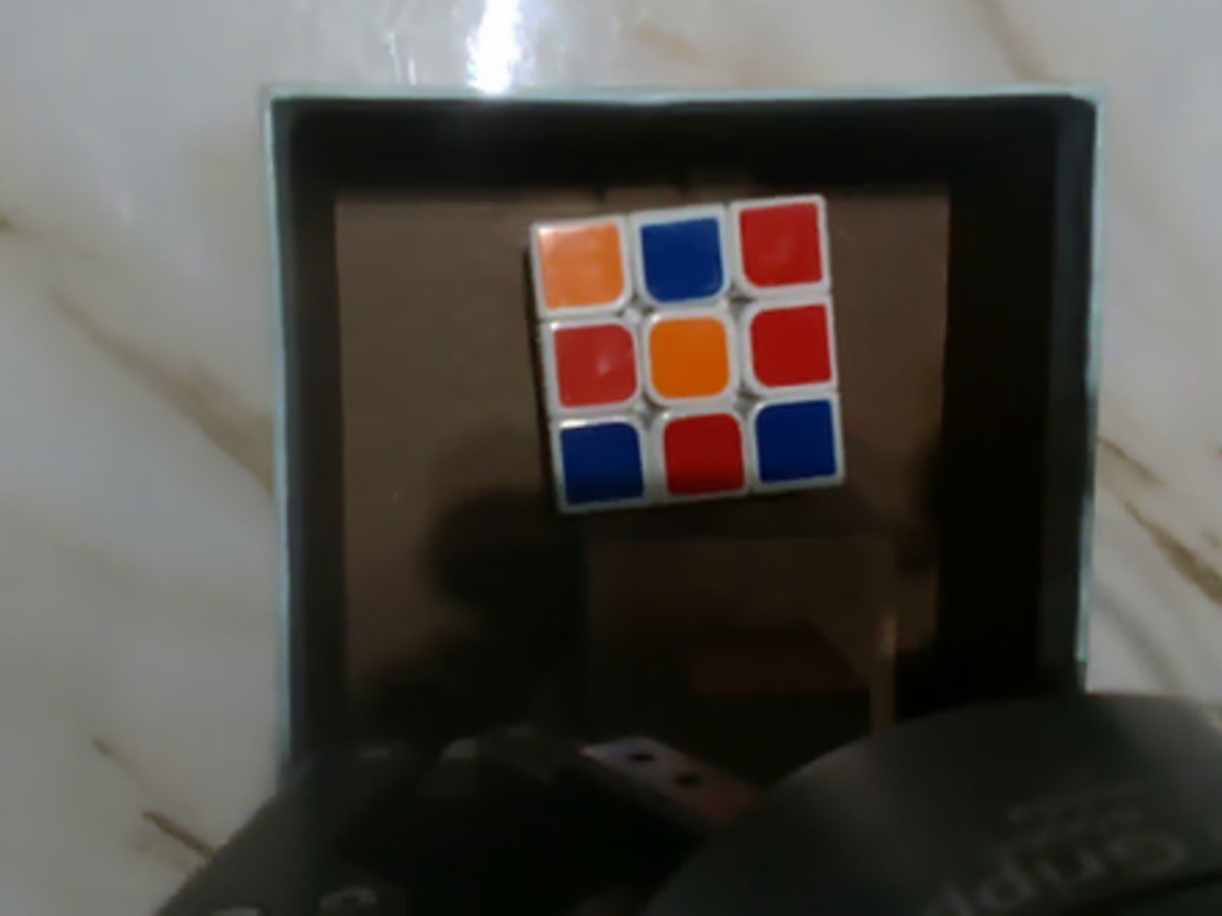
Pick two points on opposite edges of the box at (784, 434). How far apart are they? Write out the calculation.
Real span ≈ 14.9 cm
Endpoints: (283, 436), (1094, 433)
Apparent span = √((1094 - 283)² + (436 - 433)²) = 811 px
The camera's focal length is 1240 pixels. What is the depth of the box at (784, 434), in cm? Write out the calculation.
Distance from the camera = focal length × real span / apparent span = 1240 × 14.9 / 811 = 22.8 cm
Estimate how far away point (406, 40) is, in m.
0.280
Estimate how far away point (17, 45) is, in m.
0.274
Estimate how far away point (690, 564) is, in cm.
23.3
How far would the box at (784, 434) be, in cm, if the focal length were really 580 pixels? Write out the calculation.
Distance from the camera = focal length × real span / apparent span = 580 × 14.9 / 811 = 10.7 cm
